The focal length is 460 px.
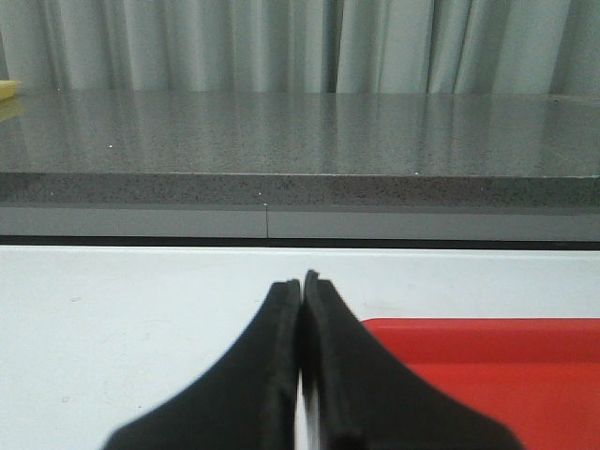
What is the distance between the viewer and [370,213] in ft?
1.85

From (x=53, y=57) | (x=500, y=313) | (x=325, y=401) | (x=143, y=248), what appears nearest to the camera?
(x=325, y=401)

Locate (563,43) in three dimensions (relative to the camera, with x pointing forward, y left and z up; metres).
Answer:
(1.085, -0.616, 0.376)

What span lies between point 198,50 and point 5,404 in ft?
2.94

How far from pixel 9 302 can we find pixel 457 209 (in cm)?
49.5

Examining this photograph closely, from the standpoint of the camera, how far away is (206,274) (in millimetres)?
515

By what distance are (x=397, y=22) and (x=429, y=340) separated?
868 mm

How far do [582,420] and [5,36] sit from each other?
1281 mm

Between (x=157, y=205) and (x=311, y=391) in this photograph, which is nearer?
(x=311, y=391)

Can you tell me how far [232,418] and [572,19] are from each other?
128.3 centimetres

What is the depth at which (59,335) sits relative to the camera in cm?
41.6

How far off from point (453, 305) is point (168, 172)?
34.6cm

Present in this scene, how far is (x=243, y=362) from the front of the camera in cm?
8.0

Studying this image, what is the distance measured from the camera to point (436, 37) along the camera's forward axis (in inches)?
42.47

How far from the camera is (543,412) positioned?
334 mm

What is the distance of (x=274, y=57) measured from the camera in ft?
3.62

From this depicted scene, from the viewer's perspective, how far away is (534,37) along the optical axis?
108.8cm

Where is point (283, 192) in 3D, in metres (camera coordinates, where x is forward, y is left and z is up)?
(0.542, 0.020, 0.014)

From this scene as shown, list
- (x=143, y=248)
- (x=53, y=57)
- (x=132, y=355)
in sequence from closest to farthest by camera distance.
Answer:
(x=132, y=355), (x=143, y=248), (x=53, y=57)

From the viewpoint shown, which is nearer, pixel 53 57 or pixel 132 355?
pixel 132 355

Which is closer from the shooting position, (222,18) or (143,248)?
(143,248)

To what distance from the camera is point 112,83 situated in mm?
1159

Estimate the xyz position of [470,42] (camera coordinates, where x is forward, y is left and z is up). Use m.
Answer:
(1.059, -0.387, 0.369)
